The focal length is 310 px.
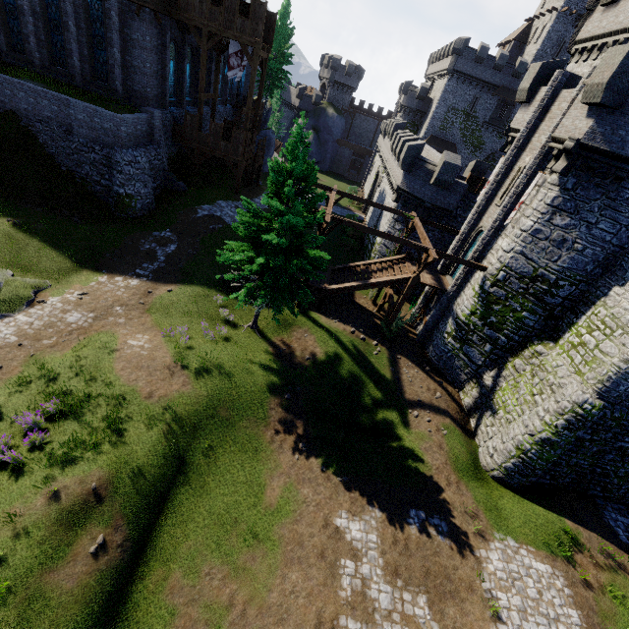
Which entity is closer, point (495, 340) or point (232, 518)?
point (232, 518)

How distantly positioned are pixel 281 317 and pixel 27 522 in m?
13.7

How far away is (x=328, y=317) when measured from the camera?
21.2m

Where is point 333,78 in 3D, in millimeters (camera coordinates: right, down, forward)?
(3481, -42933, 57125)

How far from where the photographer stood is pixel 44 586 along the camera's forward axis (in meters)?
8.16

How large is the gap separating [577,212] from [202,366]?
61.5 feet

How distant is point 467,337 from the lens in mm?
19172

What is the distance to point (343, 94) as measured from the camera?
2366 inches

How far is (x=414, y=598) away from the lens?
428 inches

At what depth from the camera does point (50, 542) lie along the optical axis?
8766 millimetres

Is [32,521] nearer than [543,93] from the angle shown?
Yes

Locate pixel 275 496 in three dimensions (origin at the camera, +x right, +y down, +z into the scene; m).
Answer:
(-1.54, 7.22, 12.46)

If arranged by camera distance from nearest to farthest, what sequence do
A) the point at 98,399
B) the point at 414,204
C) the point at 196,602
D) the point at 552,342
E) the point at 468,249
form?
the point at 196,602
the point at 98,399
the point at 552,342
the point at 468,249
the point at 414,204

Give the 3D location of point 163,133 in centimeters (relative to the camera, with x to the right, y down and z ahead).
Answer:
(-1216, -1462, 2536)

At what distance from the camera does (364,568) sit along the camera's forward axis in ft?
36.7

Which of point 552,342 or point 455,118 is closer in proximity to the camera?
point 552,342

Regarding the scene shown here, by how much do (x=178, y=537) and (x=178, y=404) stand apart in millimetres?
4810

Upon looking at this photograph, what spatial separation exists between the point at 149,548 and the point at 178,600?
171 cm

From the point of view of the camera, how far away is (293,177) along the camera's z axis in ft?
42.2

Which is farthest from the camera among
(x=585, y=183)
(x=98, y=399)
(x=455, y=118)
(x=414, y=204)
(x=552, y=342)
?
(x=455, y=118)

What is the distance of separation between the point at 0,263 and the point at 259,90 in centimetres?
2259

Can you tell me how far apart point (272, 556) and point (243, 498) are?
2207 millimetres

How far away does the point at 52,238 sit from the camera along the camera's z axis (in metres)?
19.7
